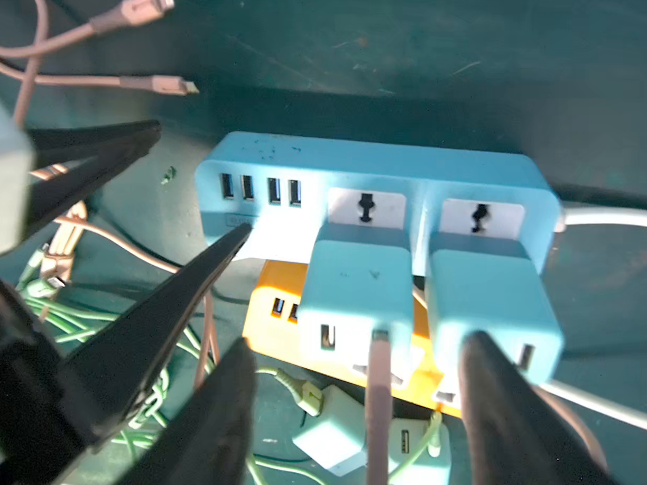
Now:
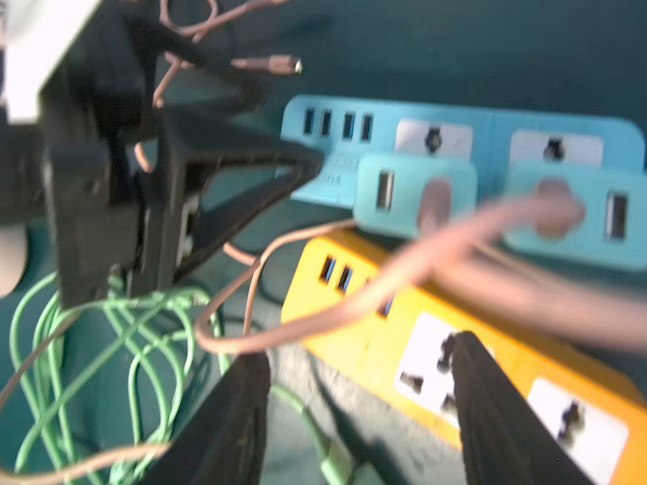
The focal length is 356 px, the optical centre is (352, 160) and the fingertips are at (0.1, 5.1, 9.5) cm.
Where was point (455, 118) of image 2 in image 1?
[388, 185]
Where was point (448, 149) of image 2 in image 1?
[382, 213]
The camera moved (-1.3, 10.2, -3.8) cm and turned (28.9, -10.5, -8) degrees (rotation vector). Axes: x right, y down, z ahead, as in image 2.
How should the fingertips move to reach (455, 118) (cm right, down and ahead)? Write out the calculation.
Same point in image 1: (388, 185)
Lens distortion: small
With the camera's turn undone = (388, 185) rotated by (-28.9, 10.5, 8) degrees = (452, 408)
Shift in y = 408 − 118 = 290 px
Pixels from centre = 408 − 160 = 248 px
Depth = (focal length × move down − pixels from centre × move ahead) / shift = (356 × 10.2 − 248 × (-3.8)) / 290 = (3631.2 − (-942.4)) / 290 = 4573.6 / 290 = 15.8 cm
Right of the camera ≈ 4.6 cm
Down from the camera ≈ -1.7 cm
Offset = (right, down, depth) − fingertips = (4.6, -1.7, 15.8) − (0.1, 5.1, 9.5) = (4.5, -6.8, 6.3) cm
Between the fingers? no
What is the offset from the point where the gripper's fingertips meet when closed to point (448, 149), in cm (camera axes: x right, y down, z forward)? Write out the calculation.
Same point in image 1: (382, 213)
Lens distortion: small
With the camera's turn undone = (382, 213) rotated by (-28.9, 10.5, 8) degrees = (442, 449)
Shift in y = 449 − 149 = 300 px
Pixels from centre = 449 − 160 = 289 px
Depth = (focal length × move down − pixels from centre × move ahead) / shift = (356 × 10.2 − 289 × (-3.8)) / 300 = (3631.2 − (-1098.2)) / 300 = 4729.4 / 300 = 15.8 cm
Right of the camera = (x − centre x) × depth / focal length = (448 − 352) × 15.8 / 356 = 4.3 cm
Down from the camera = (y − centre y) × depth / focal length = (149 − 160) × 15.8 / 356 = -0.5 cm
Offset = (right, down, depth) − fingertips = (4.3, -0.5, 15.8) − (0.1, 5.1, 9.5) = (4.2, -5.6, 6.3) cm
Between the fingers? no
